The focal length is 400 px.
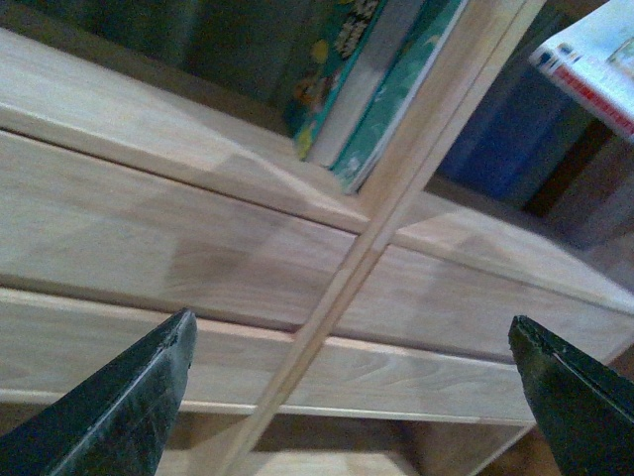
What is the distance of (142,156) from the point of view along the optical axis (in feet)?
1.020

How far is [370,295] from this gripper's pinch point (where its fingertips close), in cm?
36.8

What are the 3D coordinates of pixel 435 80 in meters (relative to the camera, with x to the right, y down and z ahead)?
(0.106, -0.145, 0.352)

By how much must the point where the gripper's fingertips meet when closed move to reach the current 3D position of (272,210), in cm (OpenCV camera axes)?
(-4.9, -5.1, 26.4)

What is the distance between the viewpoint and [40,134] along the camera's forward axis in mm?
284

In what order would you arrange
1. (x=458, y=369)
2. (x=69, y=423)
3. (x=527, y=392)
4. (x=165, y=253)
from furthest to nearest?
1. (x=458, y=369)
2. (x=165, y=253)
3. (x=527, y=392)
4. (x=69, y=423)

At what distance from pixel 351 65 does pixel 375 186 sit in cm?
12.5

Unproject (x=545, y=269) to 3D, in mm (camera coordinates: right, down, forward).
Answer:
(325, 38, 558)

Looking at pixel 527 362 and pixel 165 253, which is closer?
pixel 527 362

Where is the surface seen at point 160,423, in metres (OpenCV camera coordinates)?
(-0.033, 0.038, 0.083)

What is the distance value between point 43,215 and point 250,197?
0.548 feet

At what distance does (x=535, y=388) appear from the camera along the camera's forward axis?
9.0 cm

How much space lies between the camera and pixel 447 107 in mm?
339

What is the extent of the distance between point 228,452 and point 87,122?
1.705 feet

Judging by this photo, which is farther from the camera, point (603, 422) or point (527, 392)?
point (527, 392)

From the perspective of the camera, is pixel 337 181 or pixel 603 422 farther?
pixel 337 181

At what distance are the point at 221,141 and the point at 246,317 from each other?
0.632 feet

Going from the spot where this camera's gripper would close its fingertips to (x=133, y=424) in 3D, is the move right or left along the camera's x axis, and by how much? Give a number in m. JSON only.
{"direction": "left", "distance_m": 0.043}

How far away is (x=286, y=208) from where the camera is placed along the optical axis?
36.7cm

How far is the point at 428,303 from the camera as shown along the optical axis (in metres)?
0.496

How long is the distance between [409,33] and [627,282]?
63.3cm

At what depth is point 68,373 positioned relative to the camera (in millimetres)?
422

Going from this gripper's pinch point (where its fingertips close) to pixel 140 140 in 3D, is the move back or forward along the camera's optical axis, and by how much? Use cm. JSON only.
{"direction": "forward", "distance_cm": 22.0}

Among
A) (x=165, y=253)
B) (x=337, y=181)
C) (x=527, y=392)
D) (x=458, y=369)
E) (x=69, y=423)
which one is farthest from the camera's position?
(x=458, y=369)

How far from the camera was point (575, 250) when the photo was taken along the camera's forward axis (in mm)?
768

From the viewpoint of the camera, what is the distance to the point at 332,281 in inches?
17.08

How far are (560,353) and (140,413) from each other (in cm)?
8.6
